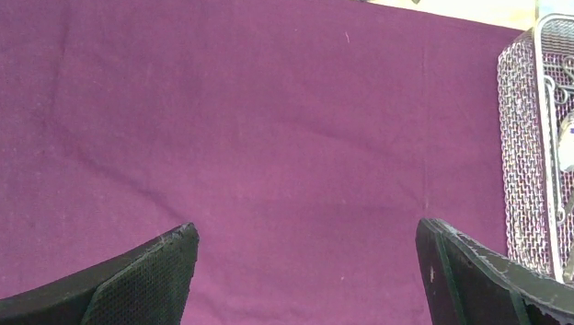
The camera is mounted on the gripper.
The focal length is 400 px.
**What is the distance between the surface at (305,318) and the surface at (180,259), measured point to point? Say it as you would aloud.**
two hundred seventeen millimetres

**Estimate the camera's range to the surface at (332,60). Say it as you would aloud.**
three hundred fifty-four millimetres

**Tell me which of the surface at (180,259) and the surface at (554,10) sits nearer to the lens.**
the surface at (180,259)

**Can you measure the surface at (42,79) to the surface at (358,31)? Say it as you would aloud.**
two hundred sixty millimetres

**i need the depth for the surface at (305,318)
Say it as you would aloud.**
three hundred twenty-one millimetres

**What distance is the surface at (42,79) from the camera at? Say it as you would aloud.**
three hundred twenty-two millimetres

**the depth at the surface at (358,31)? Say it as you would aloud.**
three hundred sixty-one millimetres

